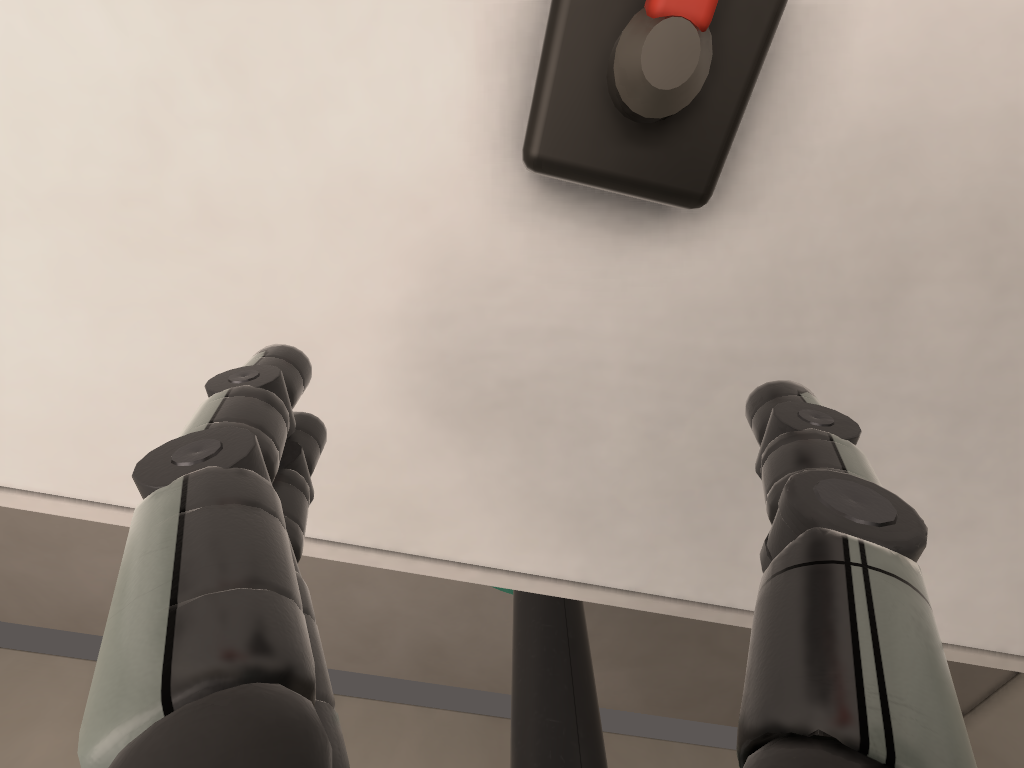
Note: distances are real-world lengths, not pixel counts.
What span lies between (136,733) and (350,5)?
19.9 centimetres

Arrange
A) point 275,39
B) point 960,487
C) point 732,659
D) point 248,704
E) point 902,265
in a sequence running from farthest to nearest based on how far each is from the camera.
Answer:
point 732,659, point 960,487, point 902,265, point 275,39, point 248,704

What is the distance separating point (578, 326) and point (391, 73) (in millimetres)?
124

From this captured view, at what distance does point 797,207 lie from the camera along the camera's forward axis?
0.17m

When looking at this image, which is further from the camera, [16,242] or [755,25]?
[16,242]

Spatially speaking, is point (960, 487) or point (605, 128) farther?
point (960, 487)

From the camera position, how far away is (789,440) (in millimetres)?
96

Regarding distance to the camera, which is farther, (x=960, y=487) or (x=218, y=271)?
(x=960, y=487)

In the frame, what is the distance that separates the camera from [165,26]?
149 millimetres

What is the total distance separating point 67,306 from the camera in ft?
0.64

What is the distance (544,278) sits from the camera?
0.610 ft

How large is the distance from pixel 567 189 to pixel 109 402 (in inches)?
10.15

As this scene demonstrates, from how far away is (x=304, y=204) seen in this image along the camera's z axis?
0.17 metres

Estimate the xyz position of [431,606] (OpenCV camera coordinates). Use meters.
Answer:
(-0.275, 0.759, 1.407)

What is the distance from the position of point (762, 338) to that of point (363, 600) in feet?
5.10

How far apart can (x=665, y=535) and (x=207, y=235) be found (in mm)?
286

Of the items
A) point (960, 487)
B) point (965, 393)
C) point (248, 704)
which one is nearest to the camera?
point (248, 704)

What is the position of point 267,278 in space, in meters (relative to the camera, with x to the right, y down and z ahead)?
(-0.112, -0.048, 0.188)

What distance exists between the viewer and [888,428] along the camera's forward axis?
21.6cm

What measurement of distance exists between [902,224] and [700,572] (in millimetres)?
214

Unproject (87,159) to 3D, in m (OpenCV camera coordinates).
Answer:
(-0.174, -0.092, 0.169)

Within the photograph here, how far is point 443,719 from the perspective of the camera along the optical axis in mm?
1644

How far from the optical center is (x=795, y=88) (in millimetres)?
154
